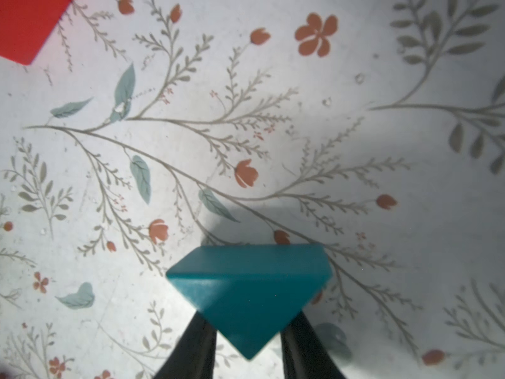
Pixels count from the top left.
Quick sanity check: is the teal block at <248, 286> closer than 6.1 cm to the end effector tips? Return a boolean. true
